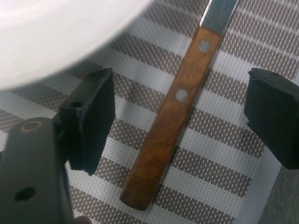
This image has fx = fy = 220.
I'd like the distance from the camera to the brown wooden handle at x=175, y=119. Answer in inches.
4.3
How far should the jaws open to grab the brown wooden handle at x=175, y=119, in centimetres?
1.4
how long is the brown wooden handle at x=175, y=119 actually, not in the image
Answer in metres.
0.097
